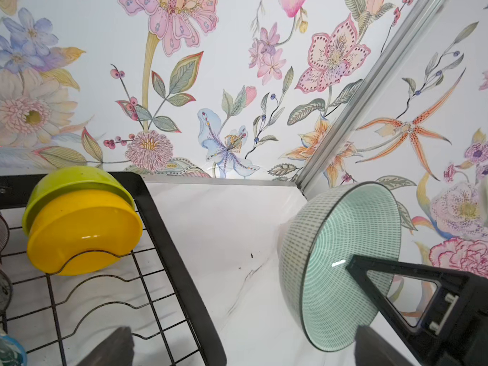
Which direction, left or right, would a camera pan that heads toward the orange-yellow round bowl at x=87, y=220?
Answer:
Left
To blur out the part of the dish rack at x=64, y=313 for privacy, which half of the image can stay sharp, right or left?
Answer:
Right
In the picture, is moving to the dish rack at x=64, y=313 from the centre a move away from or towards the left edge?
Answer:
Towards
Hit the orange-yellow round bowl at x=87, y=220 from its right side, as seen in the image: would it move toward the picture's middle?
Answer:
No
